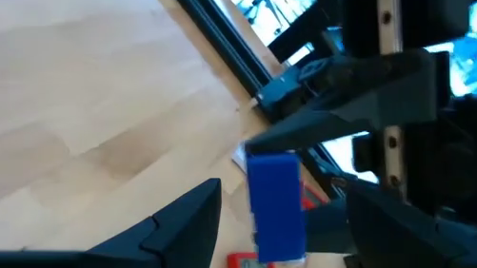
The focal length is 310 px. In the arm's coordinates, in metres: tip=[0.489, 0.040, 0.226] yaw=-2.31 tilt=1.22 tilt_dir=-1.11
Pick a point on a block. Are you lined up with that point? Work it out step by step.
Block: at (275, 206)
Where the gripper would land if lowered vertically: (282, 192)
Offset right in the picture ≈ 0.000 m
Offset up in the picture ≈ -0.004 m
Picture right, in the arm's axes = (cos(yaw), sin(yaw)) = (cos(-2.31), sin(-2.31)) = (-0.674, -0.739)
Picture up, in the arm's axes = (-sin(yaw), cos(yaw)) = (0.739, -0.674)
Move = offset right × picture right + offset up × picture up = 0.000 × (-0.674, -0.739) + (-0.004) × (0.739, -0.674) = (-0.003, 0.003) m
New position = tip + move = (0.489, 0.040) + (-0.003, 0.003) = (0.486, 0.043) m
Distance to move = √((-0.003)² + 0.003²) = 0.004 m
Lined up (within 0.02 m)? 0.004 < 0.02, so yes
